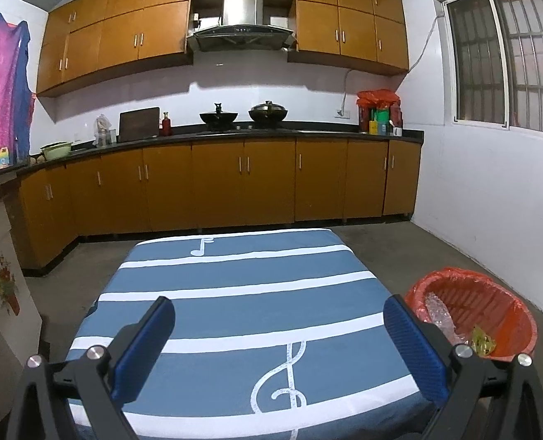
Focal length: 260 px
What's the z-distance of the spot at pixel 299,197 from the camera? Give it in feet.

6.4ft

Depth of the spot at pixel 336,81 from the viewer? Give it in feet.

7.2ft

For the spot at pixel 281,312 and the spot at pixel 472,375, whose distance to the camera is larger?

The spot at pixel 281,312

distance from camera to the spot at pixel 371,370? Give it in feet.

0.9ft

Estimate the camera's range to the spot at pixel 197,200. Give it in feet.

6.0ft

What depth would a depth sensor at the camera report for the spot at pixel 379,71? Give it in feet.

6.8ft

